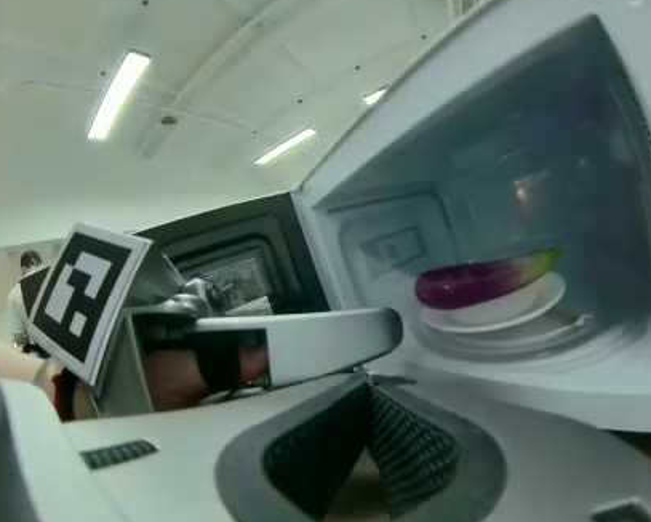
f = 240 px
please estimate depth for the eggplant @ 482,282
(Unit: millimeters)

Looks like 199 millimeters.

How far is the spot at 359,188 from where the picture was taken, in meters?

Depth: 0.243 meters.

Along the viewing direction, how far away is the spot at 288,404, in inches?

It's roughly 3.2 inches from the lens.

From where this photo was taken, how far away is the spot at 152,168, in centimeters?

Close to 351.7 centimeters.

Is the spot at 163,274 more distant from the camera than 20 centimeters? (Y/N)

N

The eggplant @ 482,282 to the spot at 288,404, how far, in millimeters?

Approximately 202 millimeters.

